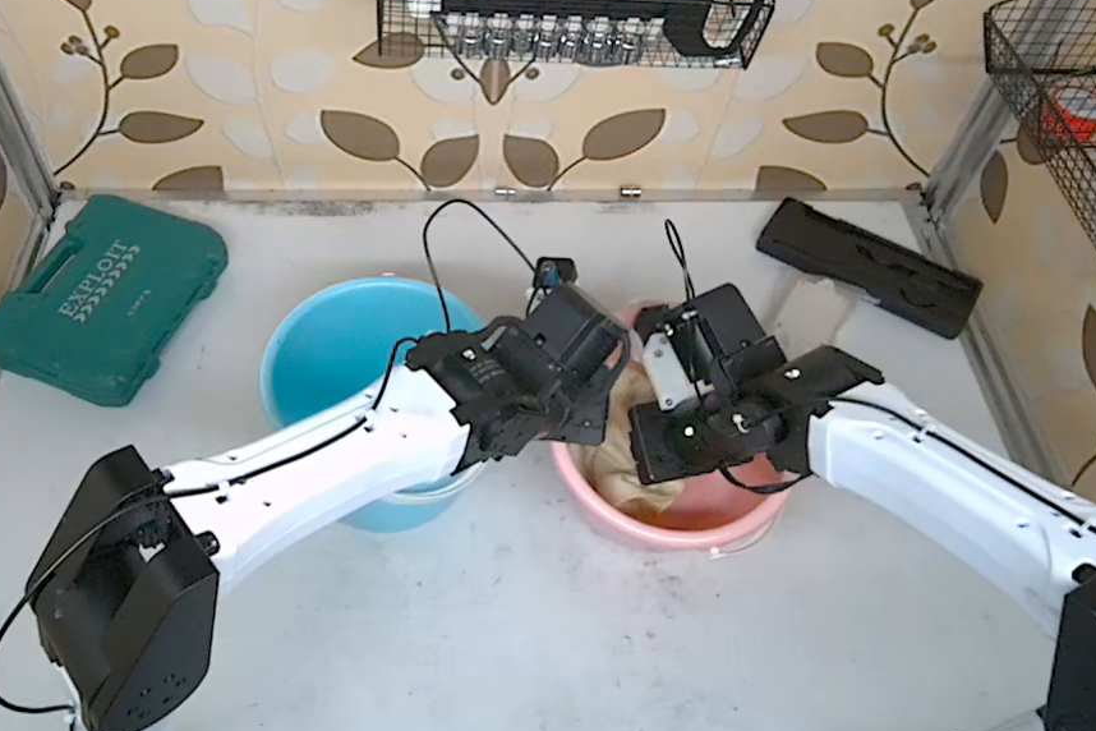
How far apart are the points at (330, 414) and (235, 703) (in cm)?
42.4
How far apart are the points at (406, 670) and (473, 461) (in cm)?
36.9
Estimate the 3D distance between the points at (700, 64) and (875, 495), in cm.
47.8
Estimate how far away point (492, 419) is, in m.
0.582
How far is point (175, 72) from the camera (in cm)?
111.4
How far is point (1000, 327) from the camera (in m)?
1.158
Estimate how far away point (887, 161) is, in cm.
122.8
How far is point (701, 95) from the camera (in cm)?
113.8
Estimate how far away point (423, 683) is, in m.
0.851
